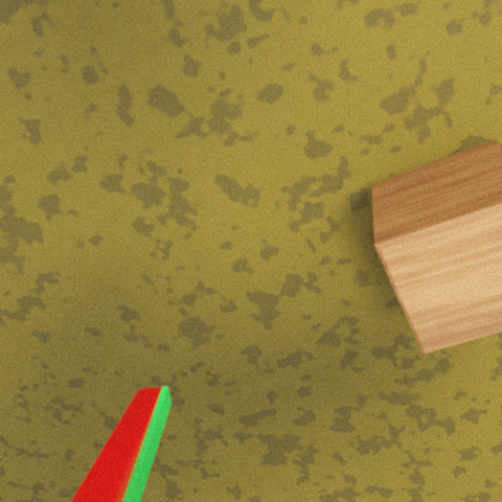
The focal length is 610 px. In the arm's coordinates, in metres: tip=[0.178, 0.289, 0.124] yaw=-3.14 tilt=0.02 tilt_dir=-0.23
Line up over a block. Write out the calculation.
Block: at (461, 248)
Going straight down, the gripper lands at: (376, 202)
Offset right in the picture ≈ 0.021 m
Offset up in the picture ≈ 0.007 m, after correcting for the viewing angle (in raw pixels, the point is below the landing spot)
Picture right, in the arm's axes = (cos(yaw), sin(yaw)) = (cos(-3.14), sin(-3.14)) = (-1.000, -0.002)
Picture up, in the arm's axes = (-sin(yaw), cos(yaw)) = (0.002, -1.000)
Move = offset right · picture right + offset up · picture up = 0.021 · (-1.000, -0.002) + 0.007 · (0.002, -1.000) = (-0.021, -0.007) m
New position = tip + move = (0.178, 0.289) + (-0.021, -0.007) = (0.157, 0.282) m
Distance to move = √((-0.021)² + (-0.007)²) = 0.022 m
Lined up to begin with (within 0.02 m)? 0.022 ≥ 0.02, so no
